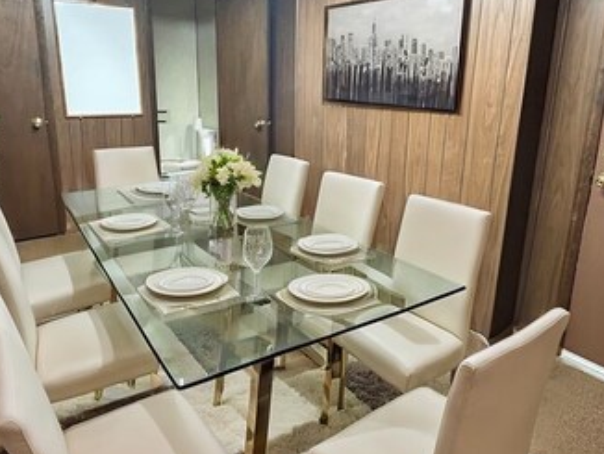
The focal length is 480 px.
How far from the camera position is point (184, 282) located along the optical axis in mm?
1546

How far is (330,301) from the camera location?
146cm

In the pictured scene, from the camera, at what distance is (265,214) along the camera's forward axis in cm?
233

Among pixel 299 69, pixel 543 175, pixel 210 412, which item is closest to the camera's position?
pixel 210 412

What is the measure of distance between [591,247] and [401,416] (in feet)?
4.77

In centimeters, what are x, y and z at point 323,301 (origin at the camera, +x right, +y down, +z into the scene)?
(7, 22, 146)

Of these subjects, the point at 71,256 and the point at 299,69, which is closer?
the point at 71,256

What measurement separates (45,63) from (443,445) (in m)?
4.04

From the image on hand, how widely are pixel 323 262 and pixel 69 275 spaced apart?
47.7 inches

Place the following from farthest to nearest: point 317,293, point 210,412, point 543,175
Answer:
point 543,175
point 210,412
point 317,293

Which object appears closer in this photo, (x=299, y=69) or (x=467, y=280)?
(x=467, y=280)

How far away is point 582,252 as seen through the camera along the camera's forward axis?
2.24m

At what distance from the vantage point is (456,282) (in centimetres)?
172

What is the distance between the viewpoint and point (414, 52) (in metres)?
2.60

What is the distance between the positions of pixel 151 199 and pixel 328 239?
115 centimetres

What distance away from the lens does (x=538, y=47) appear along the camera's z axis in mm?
2135

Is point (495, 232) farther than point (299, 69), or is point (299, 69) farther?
point (299, 69)

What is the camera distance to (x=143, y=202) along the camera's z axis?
2537 millimetres

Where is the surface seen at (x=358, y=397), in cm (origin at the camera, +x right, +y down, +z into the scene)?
(24, 72, 206)

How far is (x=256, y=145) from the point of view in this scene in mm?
4352

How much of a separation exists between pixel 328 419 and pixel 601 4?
2095 mm

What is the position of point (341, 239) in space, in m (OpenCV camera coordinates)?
(0.17, 0.05, 1.94)

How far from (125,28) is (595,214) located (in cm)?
377
